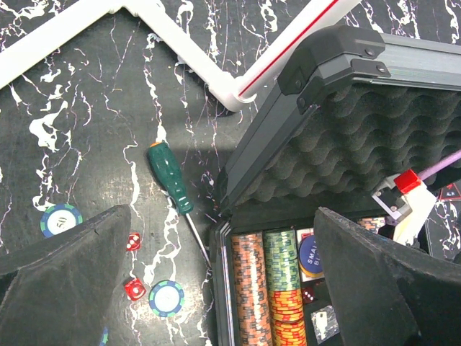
**Distance between end-effector fingertips and the round blue plastic disc near <62, 216>?
A. 9.7 inches B. 14.9 inches C. 4.1 inches D. 6.3 inches**
A

**Should you shift left or right to be lined up with the green-handled screwdriver?
A. right B. left**
B

**how far r the fingers from the red die near <135, 287>
A. 13.1 inches B. 9.3 inches**
B

**how much further does the gripper need to advance to be level with the green-handled screwdriver
A. 3.2 inches B. 5.9 inches**
B

